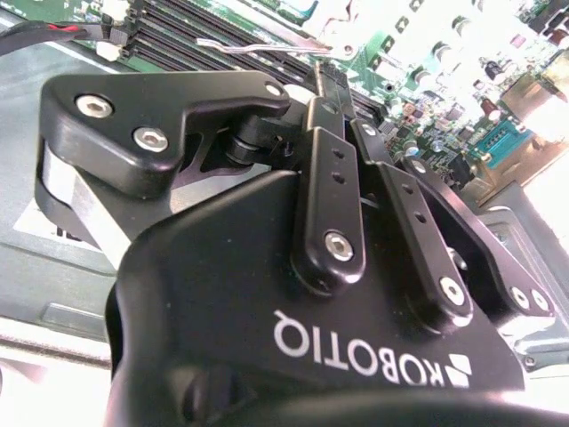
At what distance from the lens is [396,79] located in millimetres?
192

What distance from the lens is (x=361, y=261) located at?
66mm

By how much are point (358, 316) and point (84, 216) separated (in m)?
0.06

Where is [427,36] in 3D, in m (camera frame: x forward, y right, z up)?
(0.175, 0.072, 0.088)

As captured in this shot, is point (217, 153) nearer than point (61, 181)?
No

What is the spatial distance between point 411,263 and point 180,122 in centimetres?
5.8

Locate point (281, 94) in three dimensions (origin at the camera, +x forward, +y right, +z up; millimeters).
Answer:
(107, -1, 36)

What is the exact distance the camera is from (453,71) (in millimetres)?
188

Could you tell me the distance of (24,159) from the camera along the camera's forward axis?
0.13 meters

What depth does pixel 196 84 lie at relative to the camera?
0.09 meters

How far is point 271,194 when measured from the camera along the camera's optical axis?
0.253 ft

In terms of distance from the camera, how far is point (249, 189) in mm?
76

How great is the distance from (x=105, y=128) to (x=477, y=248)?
0.304 ft

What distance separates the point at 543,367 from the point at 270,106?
0.14m

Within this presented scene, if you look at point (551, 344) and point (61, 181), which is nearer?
point (61, 181)

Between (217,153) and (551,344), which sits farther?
(551,344)

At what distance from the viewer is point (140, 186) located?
7.0 centimetres

